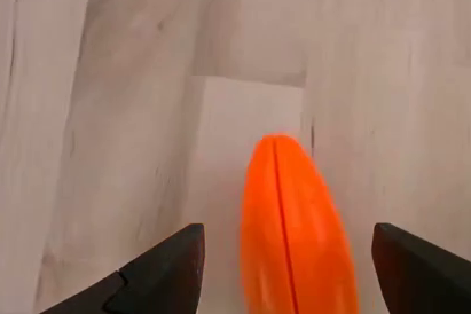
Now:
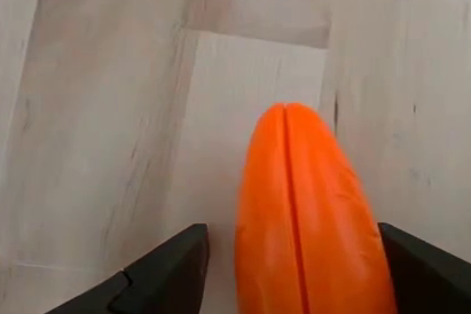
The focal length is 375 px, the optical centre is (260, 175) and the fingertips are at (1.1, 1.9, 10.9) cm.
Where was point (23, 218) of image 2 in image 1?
[72, 224]
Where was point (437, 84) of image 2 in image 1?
[389, 113]
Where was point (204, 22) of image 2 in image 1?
[209, 69]
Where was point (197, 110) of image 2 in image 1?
[206, 137]
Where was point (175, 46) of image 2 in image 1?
[187, 87]
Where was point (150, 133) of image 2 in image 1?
[169, 155]
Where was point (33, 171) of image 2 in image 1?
[79, 186]
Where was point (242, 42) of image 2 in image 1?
[238, 84]
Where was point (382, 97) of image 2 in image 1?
[347, 124]
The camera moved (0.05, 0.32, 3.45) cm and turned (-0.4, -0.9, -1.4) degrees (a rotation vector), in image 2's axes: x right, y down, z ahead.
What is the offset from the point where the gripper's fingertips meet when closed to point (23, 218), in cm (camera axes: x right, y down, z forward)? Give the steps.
Match in image 1: (72, 224)
Lens distortion: small
With the camera's turn undone = (72, 224) rotated by (0.4, 0.9, 1.4) degrees = (78, 216)
Parallax in x = 78 - 23 = 55 px
Pixels from centre = 78 - 260 = -182 px
Depth = (focal length * move right - pixels from centre * move ahead) / parallax = (375 * 0.05 - (-182) * 3.45) / 55 = (18.75 - (-627.9)) / 55 = 646.65 / 55 = 11.8 cm
Right of the camera = (x - centre x) * depth / focal length = (23 - 260) * 11.8 / 375 = -7.5 cm
Down from the camera = (y - centre y) * depth / focal length = (218 - 175) * 11.8 / 375 = 1.4 cm
Offset = (right, down, depth) - fingertips = (-7.5, 1.4, 11.8) - (1.1, 1.9, 10.9) = (-8.6, -0.5, 0.9) cm
Between the fingers? no
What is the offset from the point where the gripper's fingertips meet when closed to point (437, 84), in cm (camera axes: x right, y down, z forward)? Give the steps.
Match in image 1: (389, 113)
Lens distortion: small
With the camera's turn undone = (389, 113) rotated by (0.4, 0.9, 1.4) degrees = (397, 113)
Parallax in x = 397 - 437 = -40 px
Pixels from centre = 397 - 260 = 137 px
Depth = (focal length * move right - pixels from centre * move ahead) / parallax = (375 * 0.05 - 137 * 3.45) / (-40) = (18.75 - 472.65) / (-40) = -453.9 / (-40) = 11.3 cm
Right of the camera = (x - centre x) * depth / focal length = (437 - 260) * 11.3 / 375 = 5.3 cm
Down from the camera = (y - centre y) * depth / focal length = (84 - 175) * 11.3 / 375 = -2.7 cm
Offset = (right, down, depth) - fingertips = (5.3, -2.7, 11.3) - (1.1, 1.9, 10.9) = (4.2, -4.6, 0.4) cm
Between the fingers? no
